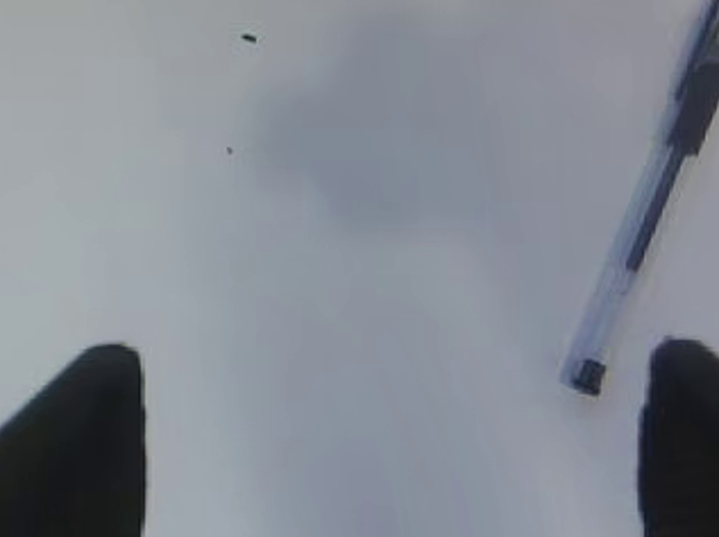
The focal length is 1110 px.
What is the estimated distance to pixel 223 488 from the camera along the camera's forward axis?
317mm

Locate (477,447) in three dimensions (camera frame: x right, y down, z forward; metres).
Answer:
(0.034, 0.051, 0.329)

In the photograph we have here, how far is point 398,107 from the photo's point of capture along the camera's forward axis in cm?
34.1

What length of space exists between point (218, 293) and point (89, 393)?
0.716 feet

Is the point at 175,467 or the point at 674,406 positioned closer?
the point at 674,406

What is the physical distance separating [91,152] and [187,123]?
0.03 m

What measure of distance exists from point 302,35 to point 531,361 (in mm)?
121

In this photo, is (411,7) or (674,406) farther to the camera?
(411,7)

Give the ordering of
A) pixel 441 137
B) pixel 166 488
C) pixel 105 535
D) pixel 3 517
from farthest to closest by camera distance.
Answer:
1. pixel 441 137
2. pixel 166 488
3. pixel 105 535
4. pixel 3 517

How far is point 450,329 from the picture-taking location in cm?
33.3

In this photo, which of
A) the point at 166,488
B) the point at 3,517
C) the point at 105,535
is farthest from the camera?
the point at 166,488

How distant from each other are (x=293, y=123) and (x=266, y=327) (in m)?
0.06

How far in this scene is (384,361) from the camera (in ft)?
1.08

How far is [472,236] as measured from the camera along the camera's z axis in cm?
33.8

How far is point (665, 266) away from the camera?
0.35 metres

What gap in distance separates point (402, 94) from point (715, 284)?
0.372 feet

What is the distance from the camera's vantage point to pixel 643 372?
34.0 cm

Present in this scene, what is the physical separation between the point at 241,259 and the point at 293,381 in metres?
0.04

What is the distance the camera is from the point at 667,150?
35.1 cm

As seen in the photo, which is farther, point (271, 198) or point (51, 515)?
point (271, 198)

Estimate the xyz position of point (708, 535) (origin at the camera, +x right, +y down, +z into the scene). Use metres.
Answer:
(0.031, 0.023, 0.103)

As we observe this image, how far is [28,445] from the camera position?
0.319 feet

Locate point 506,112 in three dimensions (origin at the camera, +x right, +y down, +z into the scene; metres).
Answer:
(0.046, -0.049, 0.346)
